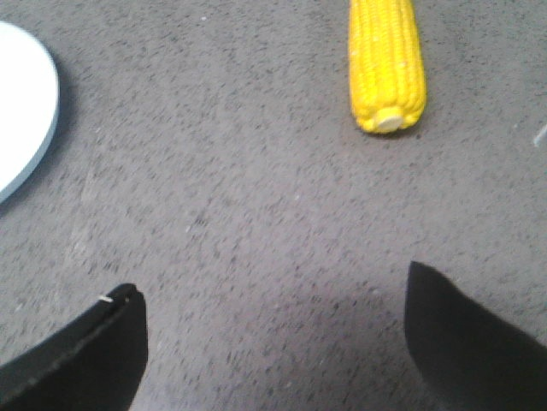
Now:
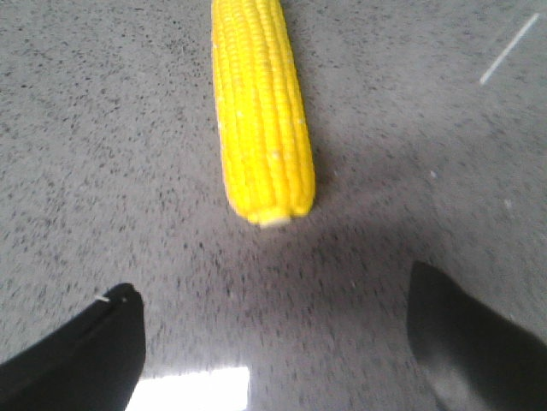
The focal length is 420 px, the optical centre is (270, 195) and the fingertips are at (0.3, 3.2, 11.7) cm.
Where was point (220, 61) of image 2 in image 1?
[360, 10]
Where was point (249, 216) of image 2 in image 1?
[366, 122]
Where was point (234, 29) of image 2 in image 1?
out of view
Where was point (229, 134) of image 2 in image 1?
[363, 55]
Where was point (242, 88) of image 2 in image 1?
[377, 23]
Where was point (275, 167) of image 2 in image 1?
[401, 72]
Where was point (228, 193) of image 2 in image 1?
[355, 98]
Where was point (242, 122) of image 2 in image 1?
[376, 43]
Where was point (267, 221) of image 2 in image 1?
[385, 119]
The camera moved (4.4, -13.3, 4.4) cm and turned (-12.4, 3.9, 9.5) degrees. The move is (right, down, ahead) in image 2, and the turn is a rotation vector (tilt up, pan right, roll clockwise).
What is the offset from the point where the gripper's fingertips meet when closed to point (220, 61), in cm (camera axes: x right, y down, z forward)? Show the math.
Same point in image 1: (360, 10)
Lens distortion: small
With the camera's turn undone = (360, 10) rotated by (12.4, -3.9, -9.5) degrees = (297, -121)
Parallax in y = -121 - 61 = -182 px
Pixels from centre = -121 - 195 = -316 px
Depth = (focal length * move down - pixels from centre * move ahead) / parallax = (420 * (-13.3) - (-316) * 4.4) / (-182) = (-5586 - (-1390.4)) / (-182) = -4195.6 / (-182) = 23.1 cm
Right of the camera = (x - centre x) * depth / focal length = (220 - 270) * 23.1 / 420 = -2.8 cm
Down from the camera = (y - centre y) * depth / focal length = (61 - 195) * 23.1 / 420 = -7.4 cm
From the fingertips = (right, down, depth) - fingertips = (-2.8, -7.4, 23.1) - (0.3, 3.2, 11.7) = (-3.1, -10.6, 11.4) cm
Between the fingers? no
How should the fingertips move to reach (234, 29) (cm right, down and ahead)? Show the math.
Same point in image 1: out of view, so can't triangulate
Estimated depth ≈ 23.7 cm
Right of the camera = (x - centre x) * depth / focal length = (234 - 270) * 23.7 / 420 = -2.0 cm
Down from the camera = (y - centre y) * depth / focal length = (29 - 195) * 23.7 / 420 = -9.4 cm
From the fingertips = (right, down, depth) - fingertips = (-2.0, -9.4, 23.7) - (0.3, 3.2, 11.7) = (-2.3, -12.6, 12.0) cm
Between the fingers? no
